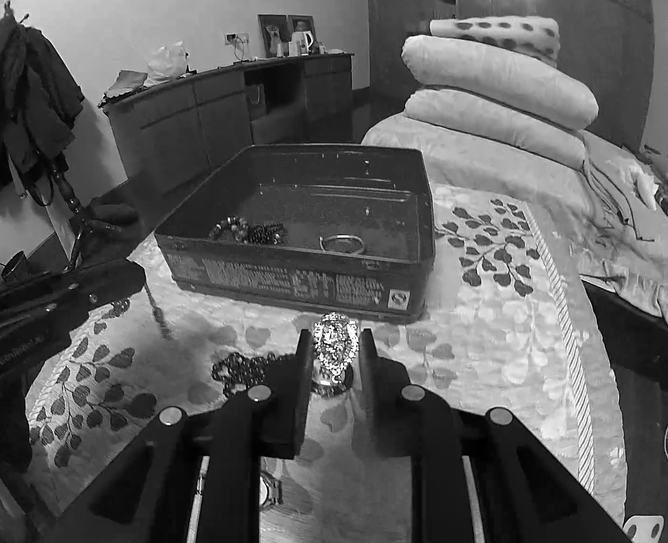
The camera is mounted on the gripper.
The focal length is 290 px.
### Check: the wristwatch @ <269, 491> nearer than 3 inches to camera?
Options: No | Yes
No

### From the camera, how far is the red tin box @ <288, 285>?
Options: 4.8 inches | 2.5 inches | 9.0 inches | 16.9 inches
9.0 inches

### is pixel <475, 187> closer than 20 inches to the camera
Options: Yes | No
No

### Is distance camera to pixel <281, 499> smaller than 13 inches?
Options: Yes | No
Yes

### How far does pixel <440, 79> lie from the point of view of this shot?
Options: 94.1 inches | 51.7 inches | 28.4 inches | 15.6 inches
28.4 inches

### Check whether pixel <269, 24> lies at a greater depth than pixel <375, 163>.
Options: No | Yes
Yes

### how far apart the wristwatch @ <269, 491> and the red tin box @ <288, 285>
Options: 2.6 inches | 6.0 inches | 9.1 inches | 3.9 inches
6.0 inches

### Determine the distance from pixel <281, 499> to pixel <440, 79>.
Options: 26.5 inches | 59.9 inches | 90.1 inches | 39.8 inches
39.8 inches

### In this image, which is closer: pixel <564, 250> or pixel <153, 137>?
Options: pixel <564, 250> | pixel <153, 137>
pixel <564, 250>

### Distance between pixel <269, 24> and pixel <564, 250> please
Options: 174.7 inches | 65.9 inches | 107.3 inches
107.3 inches

